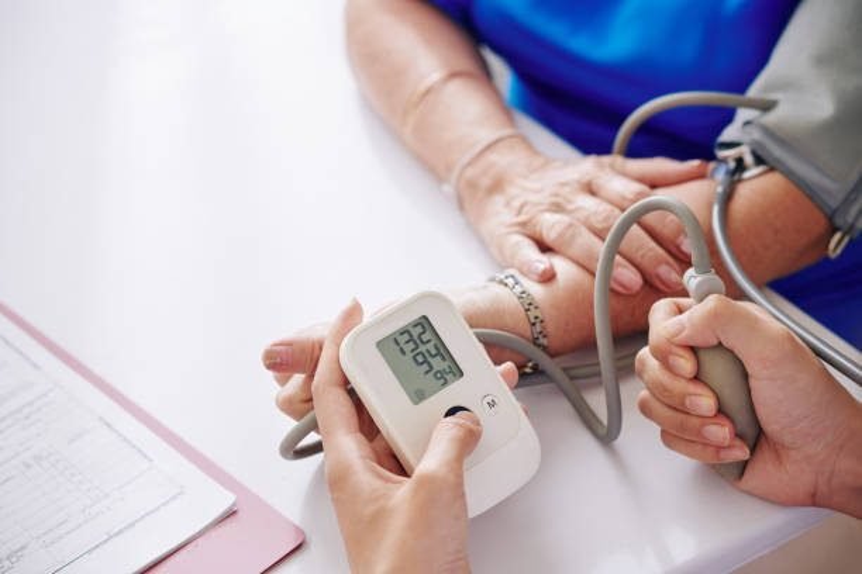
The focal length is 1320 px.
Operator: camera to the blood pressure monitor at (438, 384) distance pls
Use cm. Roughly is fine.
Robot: 70 cm
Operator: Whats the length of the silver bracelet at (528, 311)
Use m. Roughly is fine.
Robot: 0.06 m
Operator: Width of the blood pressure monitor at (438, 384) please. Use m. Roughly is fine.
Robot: 0.07 m
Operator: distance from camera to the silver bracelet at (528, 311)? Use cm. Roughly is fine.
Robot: 80 cm
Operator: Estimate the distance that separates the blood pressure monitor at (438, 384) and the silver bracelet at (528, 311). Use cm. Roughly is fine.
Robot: 12 cm
